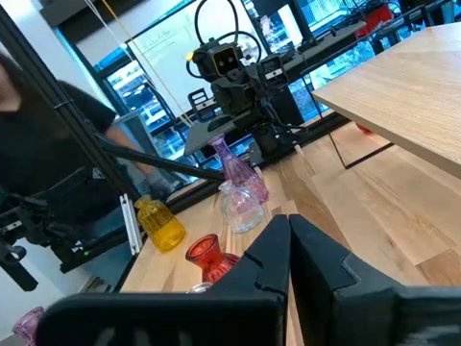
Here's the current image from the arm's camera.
the yellow vase at <164, 230> how wide
In cm, please. No need to be exact. Tell me briefly. Looks like 6 centimeters.
Ranking the ribbed pink vase at <239, 173> and the small red vase at <216, 262> by distance from the camera, which comes out farther? Tell me briefly. The ribbed pink vase is the more distant one.
What is the true length of the yellow vase at <164, 230>, not its size in pixels, in cm? No need to be exact. Tell me briefly. I'd put the yellow vase at <164, 230> at 11 centimeters.
Depth of the yellow vase at <164, 230> from the viewer, in cm? No need to be exact. Tell me briefly. Estimated at 61 centimeters.
